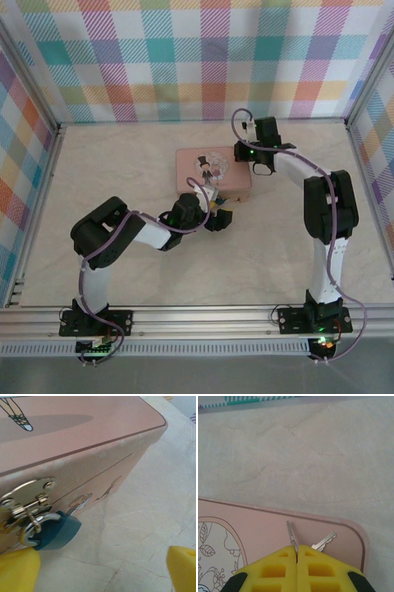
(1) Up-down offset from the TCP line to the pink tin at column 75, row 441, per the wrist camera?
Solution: up by 6.3 cm
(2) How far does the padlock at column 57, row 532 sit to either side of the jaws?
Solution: left by 2.5 cm
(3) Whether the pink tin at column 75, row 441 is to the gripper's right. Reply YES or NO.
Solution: NO
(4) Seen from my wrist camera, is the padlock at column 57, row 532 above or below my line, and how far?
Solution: up by 1.5 cm
